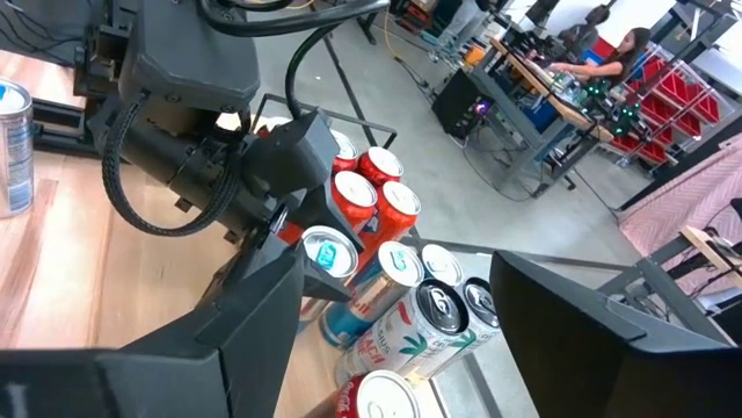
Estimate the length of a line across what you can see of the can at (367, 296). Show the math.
Actual span: about 13.9 cm
Edges: (325, 339), (413, 251)
Apparent span = sqrt((413 - 325)^2 + (339 - 251)^2) = 124 px
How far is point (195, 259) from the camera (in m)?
0.457
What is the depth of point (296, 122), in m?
0.254
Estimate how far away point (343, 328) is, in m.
0.396
